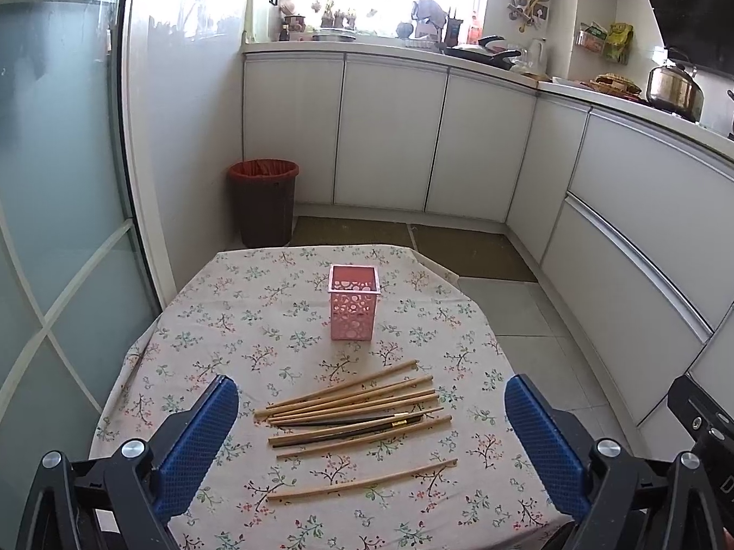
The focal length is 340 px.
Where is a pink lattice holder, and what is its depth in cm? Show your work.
Location: (347, 317)
Opposite edges: (353, 339), (354, 265)
Span in the image = √((354 - 353)² + (339 - 265)²) = 74 px
Real span ≈ 12.1 cm
Distance = focal length × real span / span in the image = 340 × 12.1 / 74 = 55.6 cm
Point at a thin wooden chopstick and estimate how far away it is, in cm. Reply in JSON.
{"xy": [405, 364], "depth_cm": 51.2}
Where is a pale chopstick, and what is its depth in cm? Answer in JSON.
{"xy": [450, 462], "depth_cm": 38.2}
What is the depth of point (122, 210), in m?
0.422
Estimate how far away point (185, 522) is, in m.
0.266
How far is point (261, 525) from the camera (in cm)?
28.9
